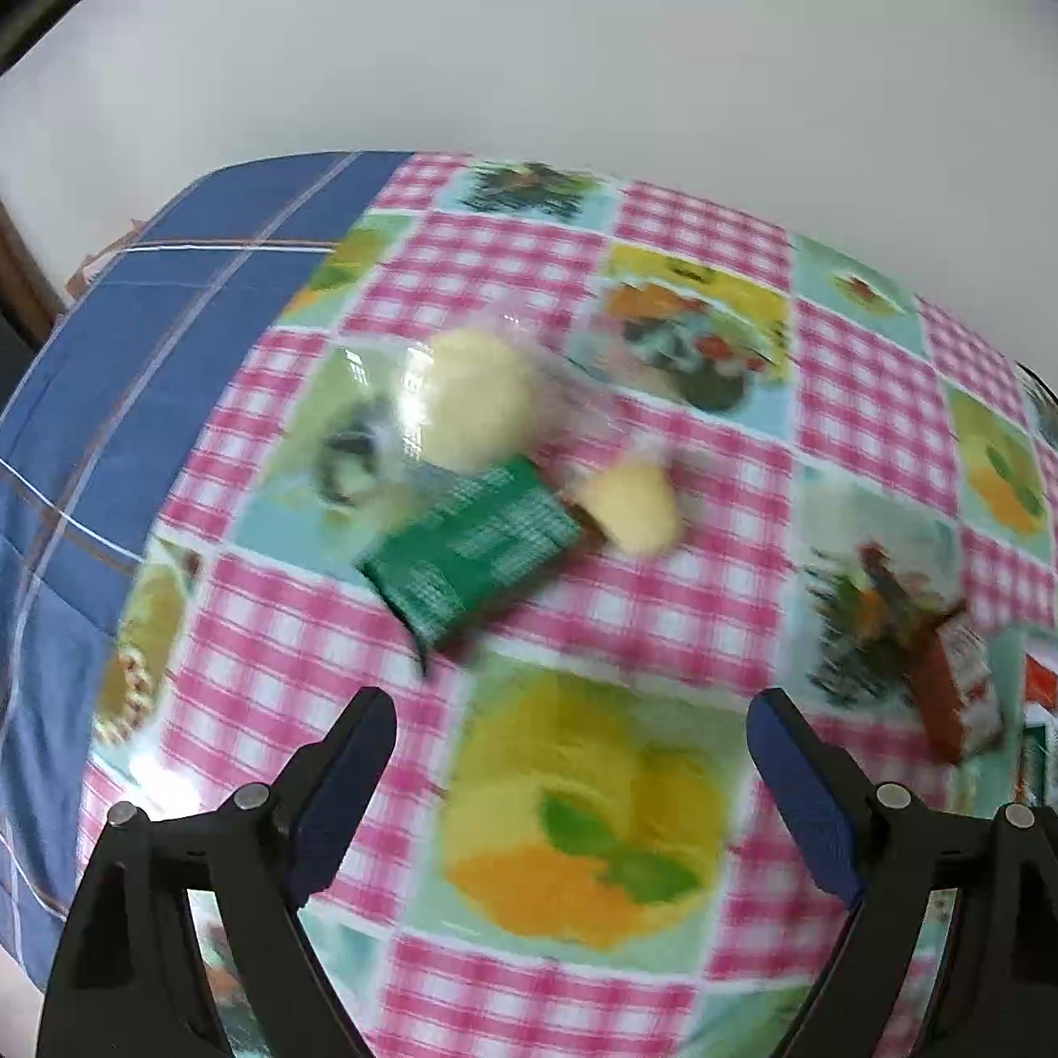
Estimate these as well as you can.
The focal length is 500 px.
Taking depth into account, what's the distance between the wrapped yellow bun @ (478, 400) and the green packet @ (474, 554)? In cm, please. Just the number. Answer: 5.6
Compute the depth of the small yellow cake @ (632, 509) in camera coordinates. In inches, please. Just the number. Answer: 7.2
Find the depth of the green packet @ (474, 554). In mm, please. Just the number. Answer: 171
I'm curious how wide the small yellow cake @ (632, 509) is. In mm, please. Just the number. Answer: 33
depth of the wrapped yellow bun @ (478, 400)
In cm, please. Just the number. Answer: 17.3
